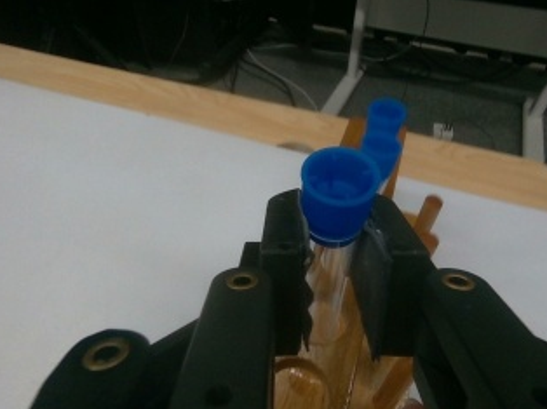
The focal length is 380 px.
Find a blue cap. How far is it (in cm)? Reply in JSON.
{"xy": [387, 110], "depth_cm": 17.0}
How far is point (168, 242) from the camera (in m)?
0.27
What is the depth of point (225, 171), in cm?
32.4
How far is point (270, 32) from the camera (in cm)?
205.2
